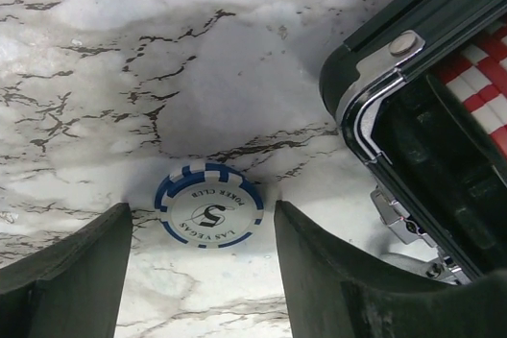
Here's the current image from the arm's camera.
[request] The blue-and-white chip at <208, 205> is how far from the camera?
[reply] ~0.146 metres
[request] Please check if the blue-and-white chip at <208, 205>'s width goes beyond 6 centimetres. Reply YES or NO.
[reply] NO
